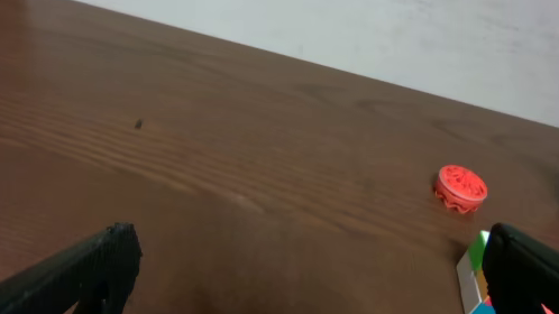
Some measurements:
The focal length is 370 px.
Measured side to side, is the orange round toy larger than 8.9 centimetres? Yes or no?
No

